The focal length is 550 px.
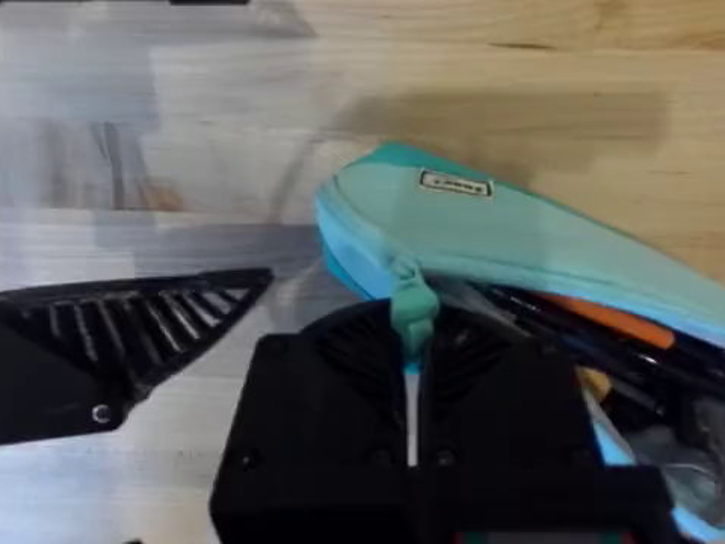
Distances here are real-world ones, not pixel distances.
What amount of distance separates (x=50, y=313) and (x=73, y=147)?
0.534ft

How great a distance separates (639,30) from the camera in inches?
10.48

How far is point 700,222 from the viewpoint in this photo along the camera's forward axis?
0.915 ft

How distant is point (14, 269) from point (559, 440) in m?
0.30

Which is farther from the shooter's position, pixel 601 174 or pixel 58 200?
pixel 58 200

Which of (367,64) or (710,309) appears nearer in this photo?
(710,309)

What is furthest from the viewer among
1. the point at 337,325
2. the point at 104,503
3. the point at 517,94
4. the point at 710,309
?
the point at 104,503

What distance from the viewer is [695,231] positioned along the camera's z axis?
280 mm

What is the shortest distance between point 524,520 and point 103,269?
271 millimetres

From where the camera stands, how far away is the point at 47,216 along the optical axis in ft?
1.01

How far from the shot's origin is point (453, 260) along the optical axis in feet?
0.62

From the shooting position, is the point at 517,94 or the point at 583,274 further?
the point at 517,94

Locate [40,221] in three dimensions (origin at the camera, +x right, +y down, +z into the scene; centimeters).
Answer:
(-17.1, -2.7, 31.0)

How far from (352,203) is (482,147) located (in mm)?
103

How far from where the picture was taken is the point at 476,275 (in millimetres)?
190

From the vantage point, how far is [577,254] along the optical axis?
0.19 metres

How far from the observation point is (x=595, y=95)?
27.3 centimetres

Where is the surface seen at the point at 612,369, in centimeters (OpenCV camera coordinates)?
(12.1, 4.7, 25.8)

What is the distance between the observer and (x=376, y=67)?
28.1 cm

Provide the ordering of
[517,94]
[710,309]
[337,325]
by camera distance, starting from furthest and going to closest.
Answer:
1. [517,94]
2. [710,309]
3. [337,325]

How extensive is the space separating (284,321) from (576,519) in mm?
218

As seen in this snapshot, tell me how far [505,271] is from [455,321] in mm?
29

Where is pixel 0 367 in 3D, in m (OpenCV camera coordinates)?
(-0.099, 0.026, 0.162)
